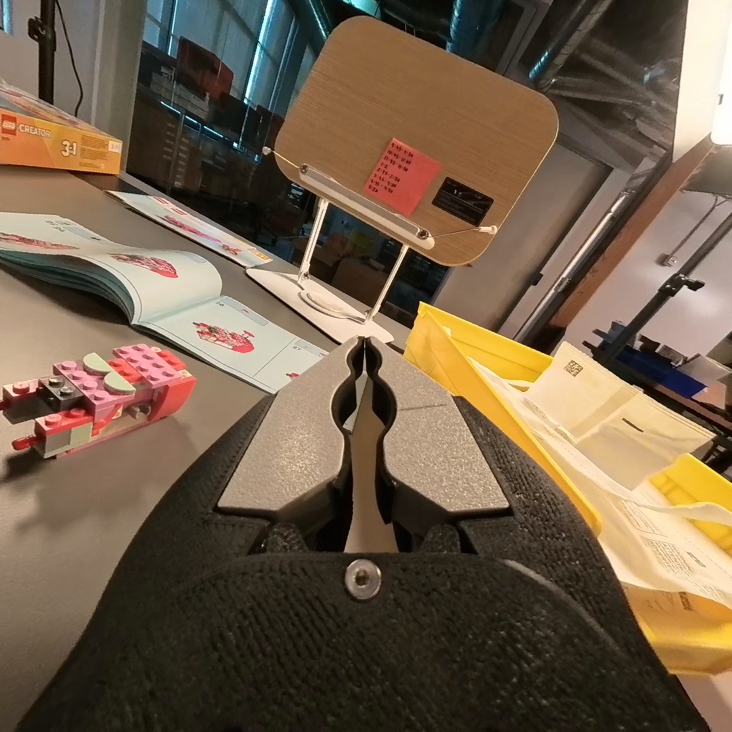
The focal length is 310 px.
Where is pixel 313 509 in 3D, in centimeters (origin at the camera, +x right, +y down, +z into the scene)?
(-1.2, 3.2, 6.8)

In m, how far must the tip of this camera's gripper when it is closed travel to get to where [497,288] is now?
4.199

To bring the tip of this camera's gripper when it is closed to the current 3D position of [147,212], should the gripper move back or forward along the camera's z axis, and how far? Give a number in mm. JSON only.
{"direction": "forward", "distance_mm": 321}

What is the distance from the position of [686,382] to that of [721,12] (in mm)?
1768

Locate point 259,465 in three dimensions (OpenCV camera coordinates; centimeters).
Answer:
(-2.6, 2.4, 7.4)

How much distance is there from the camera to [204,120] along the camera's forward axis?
3161mm

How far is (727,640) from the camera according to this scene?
16.0cm

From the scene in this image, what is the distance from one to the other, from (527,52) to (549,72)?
25.7 cm

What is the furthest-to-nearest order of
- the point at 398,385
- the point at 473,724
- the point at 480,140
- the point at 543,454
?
1. the point at 480,140
2. the point at 543,454
3. the point at 398,385
4. the point at 473,724

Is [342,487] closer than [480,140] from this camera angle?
Yes

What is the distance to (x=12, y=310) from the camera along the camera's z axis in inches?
7.93

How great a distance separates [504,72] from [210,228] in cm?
351.4

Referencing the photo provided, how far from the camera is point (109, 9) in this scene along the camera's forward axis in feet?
7.531

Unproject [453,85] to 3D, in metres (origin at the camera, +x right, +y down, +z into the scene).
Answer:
(0.114, -0.366, 0.401)

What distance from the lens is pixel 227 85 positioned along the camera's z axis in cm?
336.6

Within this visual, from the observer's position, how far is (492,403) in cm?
19.2

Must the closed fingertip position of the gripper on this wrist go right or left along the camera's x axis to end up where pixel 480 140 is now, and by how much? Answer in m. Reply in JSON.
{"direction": "right", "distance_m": 0.148}

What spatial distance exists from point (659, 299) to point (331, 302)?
2.038 ft

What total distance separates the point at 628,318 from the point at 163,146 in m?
5.852

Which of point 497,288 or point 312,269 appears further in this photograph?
point 497,288

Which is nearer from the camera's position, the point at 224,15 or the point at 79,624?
the point at 79,624

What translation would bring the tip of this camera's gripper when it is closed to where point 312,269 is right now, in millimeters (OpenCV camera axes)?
(-536, -956, 2941)

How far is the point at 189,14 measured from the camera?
3054 millimetres

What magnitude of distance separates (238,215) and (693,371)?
455.1cm

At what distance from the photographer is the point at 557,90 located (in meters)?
2.699

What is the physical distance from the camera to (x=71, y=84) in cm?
239.8

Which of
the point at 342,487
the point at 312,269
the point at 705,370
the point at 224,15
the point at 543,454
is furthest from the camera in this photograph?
the point at 224,15
